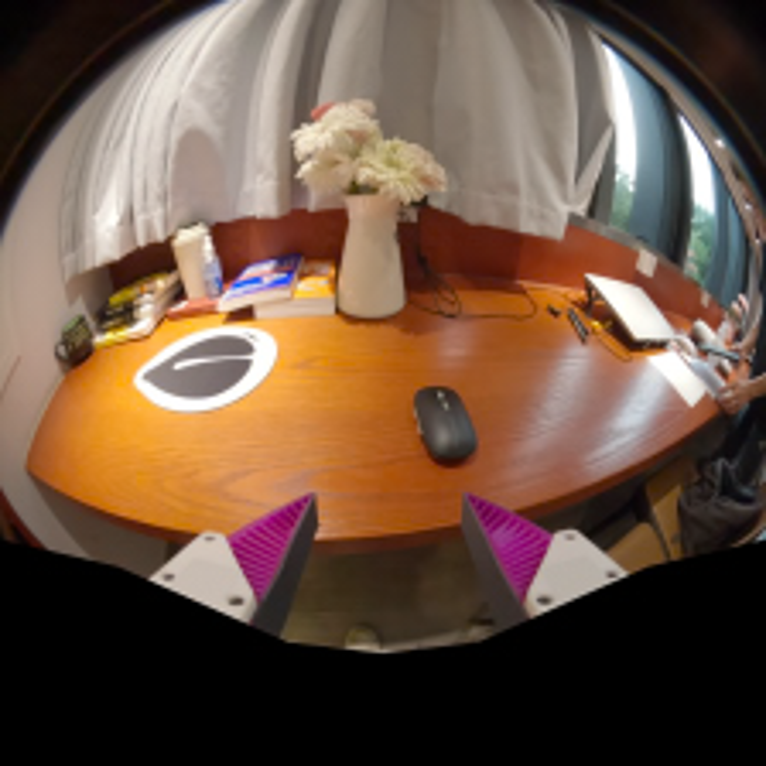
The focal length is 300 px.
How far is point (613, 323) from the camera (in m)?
0.605
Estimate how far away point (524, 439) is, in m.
0.323
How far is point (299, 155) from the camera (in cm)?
31.7
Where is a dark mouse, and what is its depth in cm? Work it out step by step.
Position in the image: (446, 425)
Edges: (423, 431), (468, 413)
Size in the image = sqrt((468 - 423)^2 + (431 - 413)^2) = 48 px
Actual size: about 5.3 cm
Distance = focal length * actual size / size in the image = 300 * 5.3 / 48 = 33.1 cm
